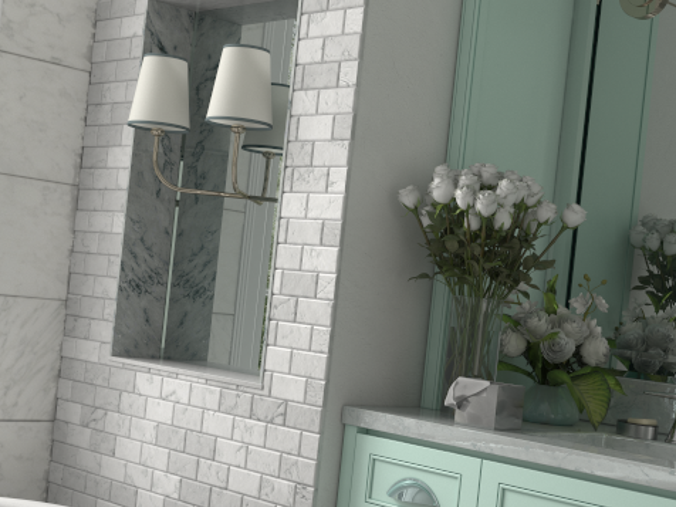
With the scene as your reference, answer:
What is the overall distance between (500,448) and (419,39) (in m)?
1.12

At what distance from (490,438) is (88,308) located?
1568 mm

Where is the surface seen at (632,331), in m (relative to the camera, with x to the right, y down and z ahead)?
(0.80, 0.21, 3.43)

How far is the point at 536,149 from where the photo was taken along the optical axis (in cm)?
358

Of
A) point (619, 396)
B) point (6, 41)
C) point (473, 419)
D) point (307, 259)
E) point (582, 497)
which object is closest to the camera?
point (582, 497)

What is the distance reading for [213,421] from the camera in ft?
11.2

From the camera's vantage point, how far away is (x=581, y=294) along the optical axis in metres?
3.26

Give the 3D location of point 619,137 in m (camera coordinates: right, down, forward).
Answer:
(0.78, -0.32, 3.52)

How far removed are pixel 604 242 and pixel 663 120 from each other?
0.37 m

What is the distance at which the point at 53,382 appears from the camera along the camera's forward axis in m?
3.97

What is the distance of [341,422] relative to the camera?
316 cm

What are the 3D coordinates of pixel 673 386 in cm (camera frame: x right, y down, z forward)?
(88, 35, 331)

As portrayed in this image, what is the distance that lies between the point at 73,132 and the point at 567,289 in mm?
1614

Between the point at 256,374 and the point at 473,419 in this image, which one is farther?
the point at 256,374

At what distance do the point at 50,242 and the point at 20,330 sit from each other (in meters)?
0.29

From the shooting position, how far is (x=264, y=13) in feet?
12.2

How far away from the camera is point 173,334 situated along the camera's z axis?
3.87 m

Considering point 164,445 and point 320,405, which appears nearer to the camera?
point 320,405

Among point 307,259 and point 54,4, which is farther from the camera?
point 54,4

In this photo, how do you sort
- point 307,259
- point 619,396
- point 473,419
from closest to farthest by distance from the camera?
point 473,419 < point 307,259 < point 619,396

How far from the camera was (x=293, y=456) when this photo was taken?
125 inches

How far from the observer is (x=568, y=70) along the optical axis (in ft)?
12.0

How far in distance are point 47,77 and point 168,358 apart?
3.11 ft
